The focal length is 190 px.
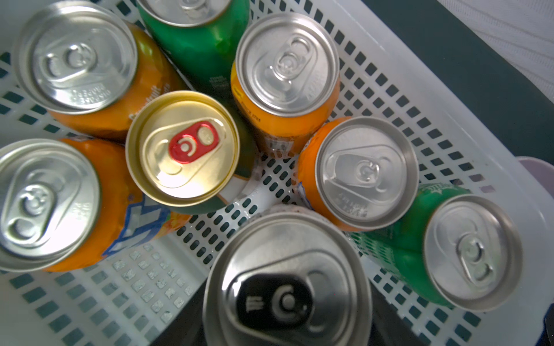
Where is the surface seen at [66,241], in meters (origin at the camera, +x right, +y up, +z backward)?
(-0.095, -0.030, -0.085)

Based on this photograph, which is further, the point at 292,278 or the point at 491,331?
the point at 491,331

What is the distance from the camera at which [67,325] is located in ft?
0.356

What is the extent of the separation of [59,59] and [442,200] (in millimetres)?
207

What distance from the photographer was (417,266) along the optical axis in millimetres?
104

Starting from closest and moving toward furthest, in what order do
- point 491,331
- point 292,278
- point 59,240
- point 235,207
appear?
point 292,278 → point 59,240 → point 491,331 → point 235,207

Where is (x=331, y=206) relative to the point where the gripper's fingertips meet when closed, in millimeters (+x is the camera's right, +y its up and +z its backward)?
(25, 33, -3)

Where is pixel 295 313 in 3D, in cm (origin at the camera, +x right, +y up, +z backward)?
(0.4, -4.2, -6.1)

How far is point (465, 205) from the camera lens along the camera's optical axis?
4.15 inches

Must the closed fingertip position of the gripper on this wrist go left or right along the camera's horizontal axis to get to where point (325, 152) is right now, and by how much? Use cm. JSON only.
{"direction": "right", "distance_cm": 2.2}

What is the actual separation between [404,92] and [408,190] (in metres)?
0.068

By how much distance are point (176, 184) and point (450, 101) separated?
175mm

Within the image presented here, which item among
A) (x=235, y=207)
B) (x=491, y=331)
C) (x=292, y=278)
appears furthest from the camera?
(x=235, y=207)

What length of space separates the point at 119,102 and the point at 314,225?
11.0cm

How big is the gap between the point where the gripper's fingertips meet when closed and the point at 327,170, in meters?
0.055

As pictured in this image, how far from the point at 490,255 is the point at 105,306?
23.1 centimetres

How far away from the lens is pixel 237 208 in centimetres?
20.9

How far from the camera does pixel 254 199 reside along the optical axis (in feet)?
0.694

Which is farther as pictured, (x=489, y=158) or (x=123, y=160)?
(x=489, y=158)

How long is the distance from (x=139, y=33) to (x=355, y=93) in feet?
0.483

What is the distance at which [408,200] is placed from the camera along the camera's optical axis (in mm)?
105

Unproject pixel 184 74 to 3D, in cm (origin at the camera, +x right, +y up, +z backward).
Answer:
(-6.9, 6.2, -13.7)

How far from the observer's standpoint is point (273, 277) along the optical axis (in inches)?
2.49

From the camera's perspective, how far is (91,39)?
0.320 feet

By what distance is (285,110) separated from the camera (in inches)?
4.02

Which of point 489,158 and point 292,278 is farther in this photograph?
point 489,158

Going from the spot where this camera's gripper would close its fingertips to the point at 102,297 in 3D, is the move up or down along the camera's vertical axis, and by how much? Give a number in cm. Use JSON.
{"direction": "down", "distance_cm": 2.8}
